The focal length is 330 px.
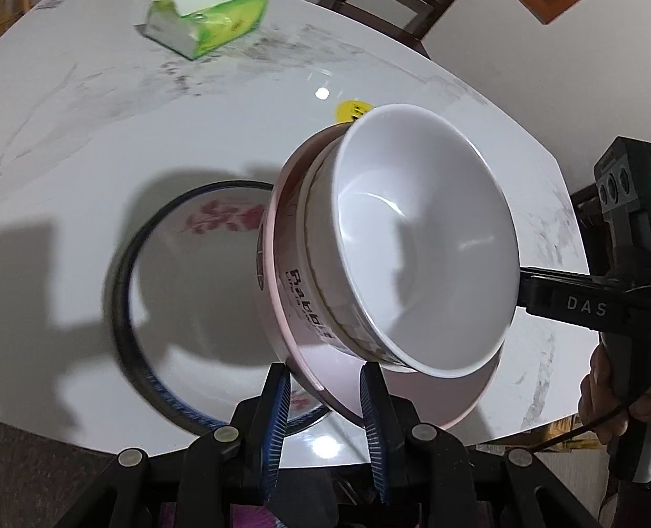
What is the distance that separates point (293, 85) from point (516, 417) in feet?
1.779

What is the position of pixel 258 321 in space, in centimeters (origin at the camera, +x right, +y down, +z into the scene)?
(-5.3, 4.5, 24.9)

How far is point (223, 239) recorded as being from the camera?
25.1 centimetres

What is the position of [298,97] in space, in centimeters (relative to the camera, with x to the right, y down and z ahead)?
(-3.3, -20.8, 36.7)

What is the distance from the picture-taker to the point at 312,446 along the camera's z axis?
244mm

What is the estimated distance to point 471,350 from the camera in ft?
0.440

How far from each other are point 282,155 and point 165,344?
222mm

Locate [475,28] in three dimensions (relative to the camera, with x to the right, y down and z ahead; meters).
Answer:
(0.573, -0.934, 0.918)

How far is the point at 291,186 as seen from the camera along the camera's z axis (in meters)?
0.121

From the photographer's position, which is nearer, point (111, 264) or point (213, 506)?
point (213, 506)

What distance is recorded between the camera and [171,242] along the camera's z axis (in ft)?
0.714

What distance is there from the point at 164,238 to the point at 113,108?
0.186m

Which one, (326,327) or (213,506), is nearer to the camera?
(213,506)

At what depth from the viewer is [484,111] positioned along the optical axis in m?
0.618

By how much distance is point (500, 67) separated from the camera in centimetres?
107.3

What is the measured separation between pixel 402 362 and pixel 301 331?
45mm

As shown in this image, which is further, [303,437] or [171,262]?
[303,437]

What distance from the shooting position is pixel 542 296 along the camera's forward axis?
0.133m

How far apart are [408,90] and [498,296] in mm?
464

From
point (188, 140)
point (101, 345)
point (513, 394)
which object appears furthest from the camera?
point (513, 394)

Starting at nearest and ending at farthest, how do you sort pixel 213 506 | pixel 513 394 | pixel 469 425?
pixel 213 506 → pixel 469 425 → pixel 513 394

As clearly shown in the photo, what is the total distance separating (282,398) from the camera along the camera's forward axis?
0.317ft

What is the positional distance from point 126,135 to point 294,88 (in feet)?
0.698
